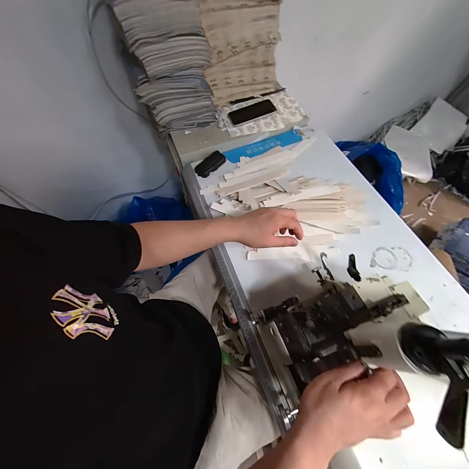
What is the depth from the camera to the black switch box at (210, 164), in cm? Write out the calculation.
Edges: (196, 174), (223, 154)
True size across the line of sight ≈ 11.1 cm
Size in the image = √((223 − 196)² + (174 − 154)²) = 34 px
Focal length ≈ 210 px
Depth = focal length × true size ÷ size in the image = 210 × 11.1 ÷ 34 = 68.6 cm
